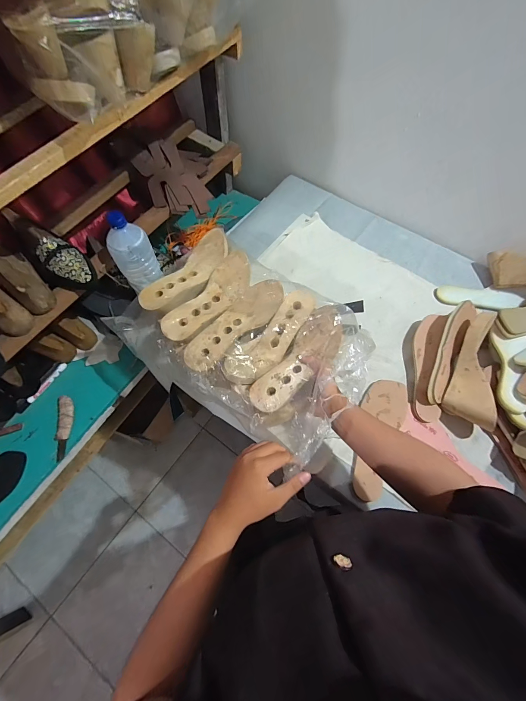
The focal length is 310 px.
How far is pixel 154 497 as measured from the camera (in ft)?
3.997

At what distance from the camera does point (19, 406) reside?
74.4cm

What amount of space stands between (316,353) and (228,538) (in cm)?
32.6

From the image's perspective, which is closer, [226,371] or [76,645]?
[226,371]

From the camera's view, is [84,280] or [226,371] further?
[84,280]

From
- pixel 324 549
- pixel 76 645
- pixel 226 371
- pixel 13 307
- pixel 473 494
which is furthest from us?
pixel 76 645

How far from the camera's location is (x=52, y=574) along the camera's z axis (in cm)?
109.5

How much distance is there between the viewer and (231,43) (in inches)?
25.15

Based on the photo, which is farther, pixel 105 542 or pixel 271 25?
pixel 105 542

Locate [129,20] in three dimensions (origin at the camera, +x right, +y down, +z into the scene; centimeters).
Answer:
(-18.7, -46.4, 42.9)

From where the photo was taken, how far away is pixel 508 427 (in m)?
0.570

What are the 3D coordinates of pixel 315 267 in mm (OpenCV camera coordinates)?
(133, -209, 772)

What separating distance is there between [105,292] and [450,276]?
0.888m

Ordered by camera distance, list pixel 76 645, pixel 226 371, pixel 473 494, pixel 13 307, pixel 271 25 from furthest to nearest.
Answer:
pixel 76 645
pixel 271 25
pixel 13 307
pixel 226 371
pixel 473 494

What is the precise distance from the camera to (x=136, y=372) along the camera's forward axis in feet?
2.666

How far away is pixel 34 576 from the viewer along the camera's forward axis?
109.0 centimetres

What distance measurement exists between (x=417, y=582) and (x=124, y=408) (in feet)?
3.730

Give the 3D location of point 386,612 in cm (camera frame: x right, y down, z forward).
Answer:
(8.2, 17.5, 20.3)

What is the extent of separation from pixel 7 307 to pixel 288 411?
1.809 ft

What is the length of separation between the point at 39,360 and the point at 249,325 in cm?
61.0

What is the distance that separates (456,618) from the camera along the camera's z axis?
19.3 cm

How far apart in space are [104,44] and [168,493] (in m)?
1.297

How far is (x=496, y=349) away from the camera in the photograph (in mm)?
644
